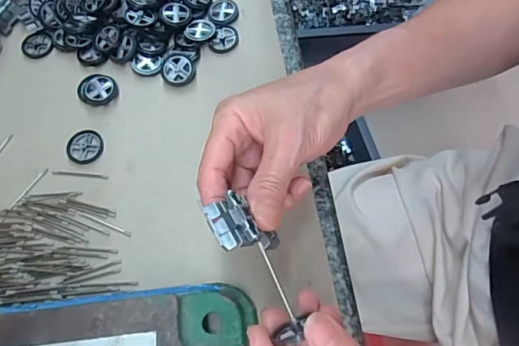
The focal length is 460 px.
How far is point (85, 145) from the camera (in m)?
0.356
